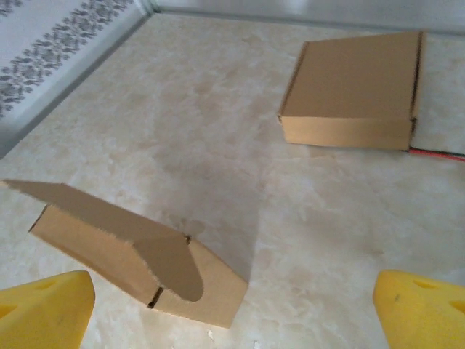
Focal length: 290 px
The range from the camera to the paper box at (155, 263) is 15.7 cm.
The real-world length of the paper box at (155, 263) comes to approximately 20.9 cm.
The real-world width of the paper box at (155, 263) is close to 4.8 cm.
